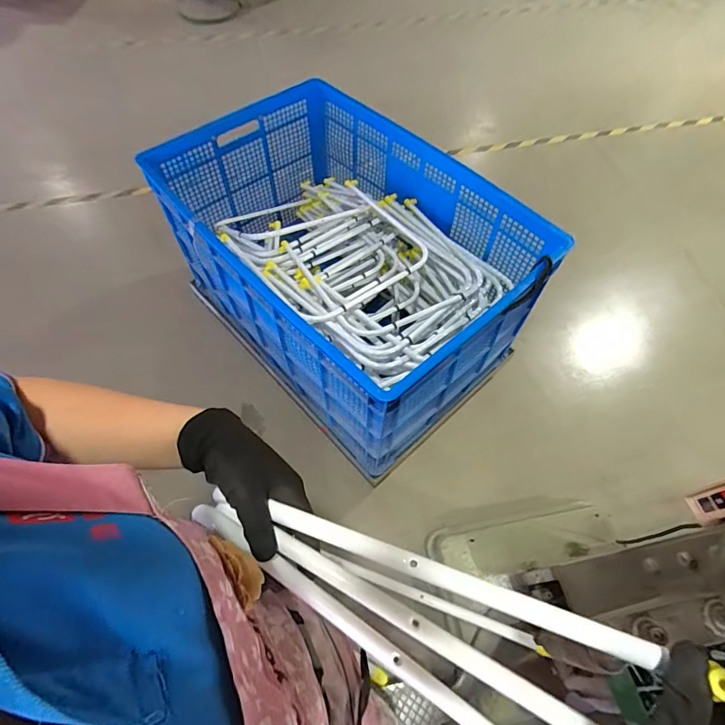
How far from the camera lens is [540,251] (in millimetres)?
1163

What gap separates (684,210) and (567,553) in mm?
1582

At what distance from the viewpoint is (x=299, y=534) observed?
0.37 m

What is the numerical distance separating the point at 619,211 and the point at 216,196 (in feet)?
5.89

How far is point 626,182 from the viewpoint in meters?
2.04

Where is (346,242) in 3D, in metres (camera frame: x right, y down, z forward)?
(-0.051, -0.390, 1.389)

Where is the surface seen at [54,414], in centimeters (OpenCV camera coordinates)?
(-25.7, 4.3, 35.7)

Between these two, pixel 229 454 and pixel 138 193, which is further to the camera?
pixel 138 193

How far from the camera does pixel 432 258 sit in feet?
4.51

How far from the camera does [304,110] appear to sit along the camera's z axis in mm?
1444

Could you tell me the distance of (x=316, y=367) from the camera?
108.1 cm

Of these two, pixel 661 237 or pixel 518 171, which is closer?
pixel 661 237

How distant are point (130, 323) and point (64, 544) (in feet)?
7.54

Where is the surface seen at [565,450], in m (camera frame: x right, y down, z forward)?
(0.733, 0.320, 1.548)

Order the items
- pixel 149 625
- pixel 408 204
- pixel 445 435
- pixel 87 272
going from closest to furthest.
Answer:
pixel 149 625
pixel 408 204
pixel 445 435
pixel 87 272

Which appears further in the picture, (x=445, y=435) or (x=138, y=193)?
(x=138, y=193)

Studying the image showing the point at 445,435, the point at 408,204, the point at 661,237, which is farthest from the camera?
the point at 661,237

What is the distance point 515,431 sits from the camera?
5.202 feet

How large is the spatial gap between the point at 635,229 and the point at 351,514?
5.823 feet

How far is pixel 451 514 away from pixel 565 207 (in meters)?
1.67

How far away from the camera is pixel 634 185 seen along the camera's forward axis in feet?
6.59

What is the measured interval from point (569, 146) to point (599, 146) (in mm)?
149

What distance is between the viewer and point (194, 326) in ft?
7.05
